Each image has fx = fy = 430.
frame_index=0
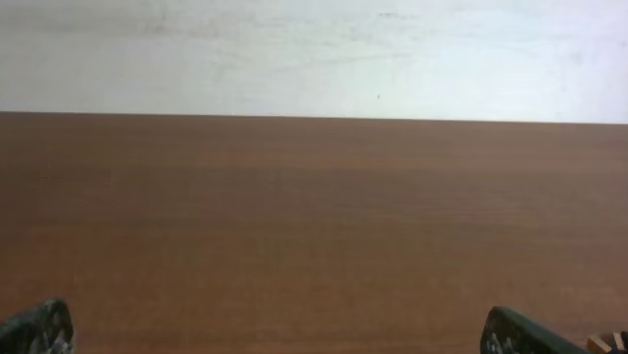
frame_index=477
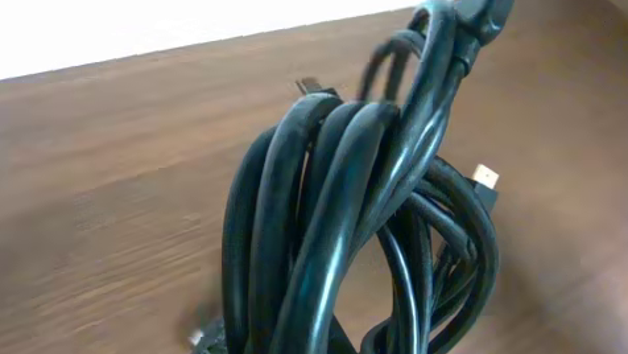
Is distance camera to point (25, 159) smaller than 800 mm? yes
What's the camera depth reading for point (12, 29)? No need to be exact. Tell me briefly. Somewhere near 349 mm.
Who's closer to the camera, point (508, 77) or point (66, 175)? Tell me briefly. That's point (66, 175).
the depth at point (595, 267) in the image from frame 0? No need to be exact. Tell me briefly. That's 383 mm.
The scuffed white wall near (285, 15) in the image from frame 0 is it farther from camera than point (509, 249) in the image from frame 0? yes
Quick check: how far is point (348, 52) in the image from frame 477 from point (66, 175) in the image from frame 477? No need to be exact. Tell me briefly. 351 mm
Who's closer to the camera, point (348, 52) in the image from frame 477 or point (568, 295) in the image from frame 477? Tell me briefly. Point (568, 295) in the image from frame 477 is closer.
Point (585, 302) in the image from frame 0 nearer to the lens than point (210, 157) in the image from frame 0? yes
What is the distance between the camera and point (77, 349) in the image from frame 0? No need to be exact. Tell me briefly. The camera is 276 mm from point (77, 349) in the image from frame 0.
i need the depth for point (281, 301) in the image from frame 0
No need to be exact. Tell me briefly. About 325 mm from the camera.
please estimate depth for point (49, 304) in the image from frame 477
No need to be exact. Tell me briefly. 280 mm from the camera.
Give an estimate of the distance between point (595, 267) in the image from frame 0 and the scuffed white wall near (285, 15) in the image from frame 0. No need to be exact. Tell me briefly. 439 mm or so.
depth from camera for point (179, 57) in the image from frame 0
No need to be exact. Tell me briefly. I'd say 576 mm.
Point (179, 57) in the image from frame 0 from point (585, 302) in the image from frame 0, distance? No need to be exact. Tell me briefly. Straight line: 527 mm.
